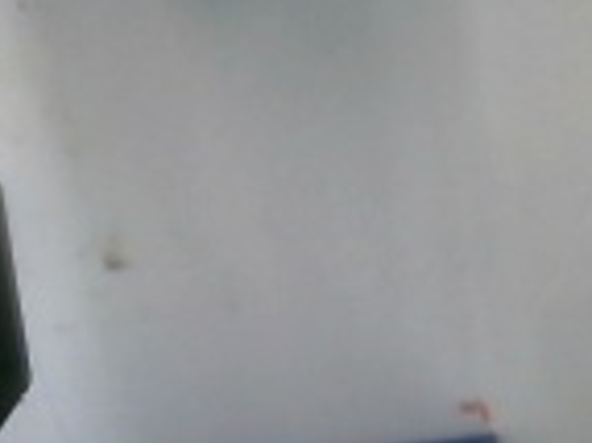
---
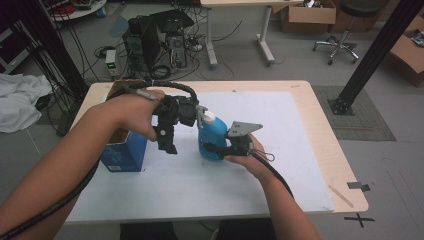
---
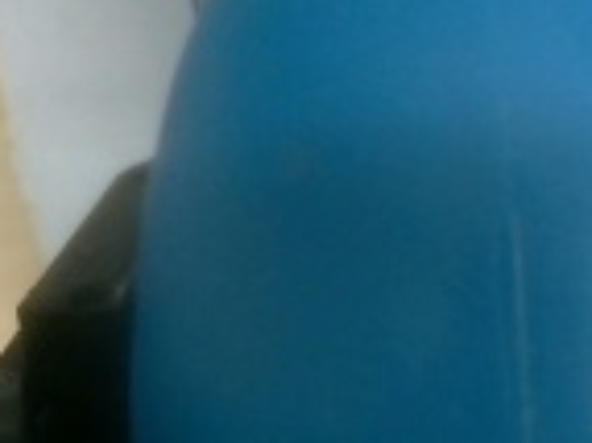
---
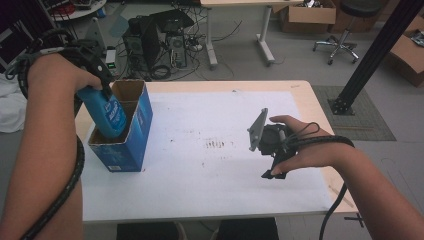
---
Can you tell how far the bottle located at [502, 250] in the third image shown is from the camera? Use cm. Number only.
6
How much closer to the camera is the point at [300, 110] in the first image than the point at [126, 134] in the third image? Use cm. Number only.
8
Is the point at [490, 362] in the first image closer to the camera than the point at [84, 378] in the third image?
No.
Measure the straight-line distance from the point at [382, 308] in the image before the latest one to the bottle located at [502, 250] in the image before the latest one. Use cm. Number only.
1
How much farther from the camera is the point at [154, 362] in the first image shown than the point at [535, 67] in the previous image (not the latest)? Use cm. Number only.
26
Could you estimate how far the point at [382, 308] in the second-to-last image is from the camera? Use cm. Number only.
7
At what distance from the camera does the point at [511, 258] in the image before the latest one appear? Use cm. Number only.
6
